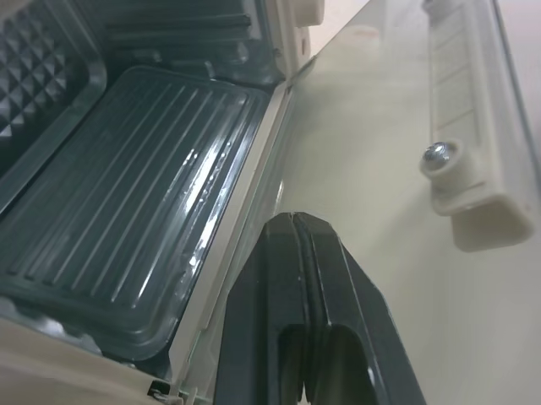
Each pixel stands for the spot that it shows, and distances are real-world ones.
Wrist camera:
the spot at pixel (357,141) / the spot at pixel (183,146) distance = 14.7 centimeters
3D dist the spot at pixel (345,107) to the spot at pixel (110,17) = 24.5 centimeters
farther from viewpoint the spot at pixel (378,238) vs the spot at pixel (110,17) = the spot at pixel (110,17)
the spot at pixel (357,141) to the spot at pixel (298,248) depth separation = 19.6 centimeters
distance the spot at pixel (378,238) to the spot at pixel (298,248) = 15.0 centimeters
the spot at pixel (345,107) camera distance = 29.8 centimeters
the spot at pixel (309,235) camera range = 7.7 centimeters
